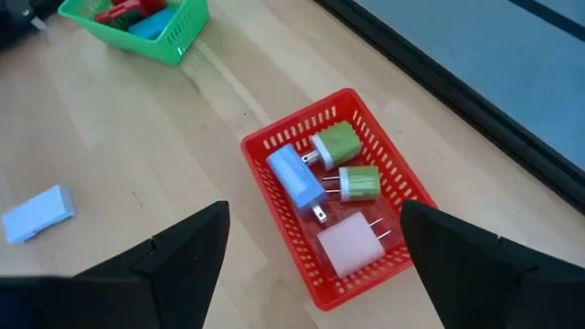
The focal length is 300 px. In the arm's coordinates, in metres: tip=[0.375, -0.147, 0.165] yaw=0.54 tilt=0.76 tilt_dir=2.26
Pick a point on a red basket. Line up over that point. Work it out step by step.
Red basket: pixel (332, 291)
Where the gripper would land: (329, 254)
Offset right in the picture ≈ 0.001 m
Offset up in the picture ≈ -0.028 m
Picture right, in the arm's axes = (cos(yaw), sin(yaw)) = (cos(0.54), sin(0.54)) = (0.858, 0.514)
Picture up, in the arm's axes = (-sin(yaw), cos(yaw)) = (-0.514, 0.858)
Move = offset right × picture right + offset up × picture up = 0.001 × (0.858, 0.514) + (-0.028) × (-0.514, 0.858) = (0.015, -0.024) m
New position = tip + move = (0.375, -0.147) + (0.015, -0.024) = (0.390, -0.171) m
Distance to move = √(0.015² + (-0.024)²) = 0.028 m
Lined up before moving (within 0.02 m)? 0.028 ≥ 0.02, so no
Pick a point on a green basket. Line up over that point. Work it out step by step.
Green basket: pixel (165, 49)
Where the gripper would land: (329, 254)
Offset right in the picture ≈ -0.177 m
Offset up in the picture ≈ 0.228 m
Picture right, in the arm's axes = (cos(yaw), sin(yaw)) = (cos(0.54), sin(0.54)) = (0.858, 0.514)
Picture up, in the arm's axes = (-sin(yaw), cos(yaw)) = (-0.514, 0.858)
Move = offset right × picture right + offset up × picture up = -0.177 × (0.858, 0.514) + 0.228 × (-0.514, 0.858) = (-0.269, 0.105) m
New position = tip + move = (0.375, -0.147) + (-0.269, 0.105) = (0.106, -0.042) m
Distance to move = √((-0.269)² + 0.105²) = 0.289 m
Lined up before moving (within 0.02 m)? 0.289 ≥ 0.02, so no
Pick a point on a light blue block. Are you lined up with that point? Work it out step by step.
Light blue block: pixel (47, 209)
Where the gripper would land: (329, 254)
Offset right in the picture ≈ -0.290 m
Offset up in the picture ≈ 0.048 m
Picture right, in the arm's axes = (cos(yaw), sin(yaw)) = (cos(0.54), sin(0.54)) = (0.858, 0.514)
Picture up, in the arm's axes = (-sin(yaw), cos(yaw)) = (-0.514, 0.858)
Move = offset right × picture right + offset up × picture up = -0.290 × (0.858, 0.514) + 0.048 × (-0.514, 0.858) = (-0.273, -0.108) m
New position = tip + move = (0.375, -0.147) + (-0.273, -0.108) = (0.102, -0.255) m
Distance to move = √((-0.273)² + (-0.108)²) = 0.294 m
Lined up (within 0.02 m)? 0.294 ≥ 0.02, so no
